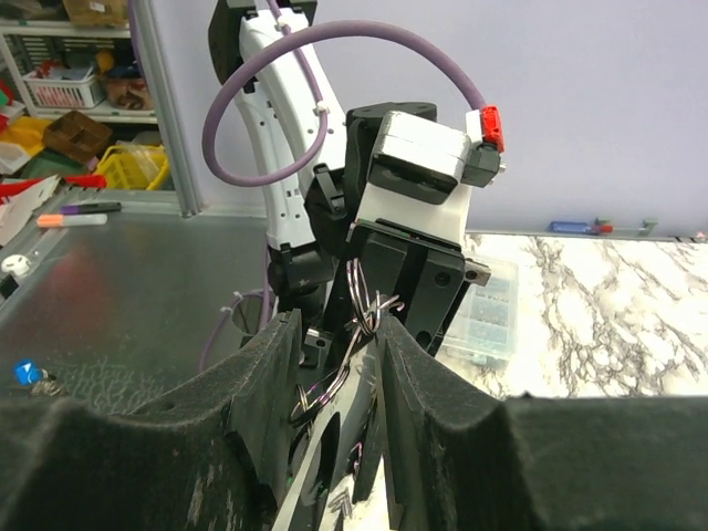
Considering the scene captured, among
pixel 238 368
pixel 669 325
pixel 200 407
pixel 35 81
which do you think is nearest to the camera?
pixel 200 407

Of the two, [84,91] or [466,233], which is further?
[84,91]

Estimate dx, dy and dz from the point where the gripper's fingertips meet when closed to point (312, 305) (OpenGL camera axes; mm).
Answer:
(-58, -33, -467)

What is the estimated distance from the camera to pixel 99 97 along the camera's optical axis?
7.225 feet

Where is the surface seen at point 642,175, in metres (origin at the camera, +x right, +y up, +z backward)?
(0.543, 0.178, -0.818)

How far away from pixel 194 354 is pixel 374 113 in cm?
46.2

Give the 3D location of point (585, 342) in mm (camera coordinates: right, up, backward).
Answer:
(339, -110, -640)

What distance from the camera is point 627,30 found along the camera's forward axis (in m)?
0.66

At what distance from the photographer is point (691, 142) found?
2.537 feet

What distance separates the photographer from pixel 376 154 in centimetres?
19.8

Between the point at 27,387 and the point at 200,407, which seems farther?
the point at 27,387

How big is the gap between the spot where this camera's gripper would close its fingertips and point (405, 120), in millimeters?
102

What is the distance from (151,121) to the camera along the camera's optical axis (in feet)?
7.16

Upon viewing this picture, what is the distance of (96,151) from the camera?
7.044ft

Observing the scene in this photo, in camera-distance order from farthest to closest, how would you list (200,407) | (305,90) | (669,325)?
(669,325) > (305,90) > (200,407)

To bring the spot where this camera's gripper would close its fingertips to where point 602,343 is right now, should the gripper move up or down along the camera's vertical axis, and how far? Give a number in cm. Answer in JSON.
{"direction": "down", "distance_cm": 9.2}

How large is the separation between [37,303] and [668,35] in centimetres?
106.7

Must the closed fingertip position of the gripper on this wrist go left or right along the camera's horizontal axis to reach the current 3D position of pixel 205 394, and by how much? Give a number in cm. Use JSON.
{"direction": "left", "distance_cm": 2.2}

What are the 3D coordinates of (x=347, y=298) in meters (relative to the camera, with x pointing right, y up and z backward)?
(-0.005, -0.016, -0.243)

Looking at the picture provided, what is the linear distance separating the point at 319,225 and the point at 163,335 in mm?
388

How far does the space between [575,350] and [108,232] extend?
82.8 cm

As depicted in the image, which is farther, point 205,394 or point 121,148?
point 121,148

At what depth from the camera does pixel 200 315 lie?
0.66 meters

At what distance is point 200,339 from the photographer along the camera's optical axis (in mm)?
626

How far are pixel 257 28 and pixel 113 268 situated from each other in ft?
1.70

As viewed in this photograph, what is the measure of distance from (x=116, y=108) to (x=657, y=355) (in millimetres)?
2486

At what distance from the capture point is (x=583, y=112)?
0.74 m
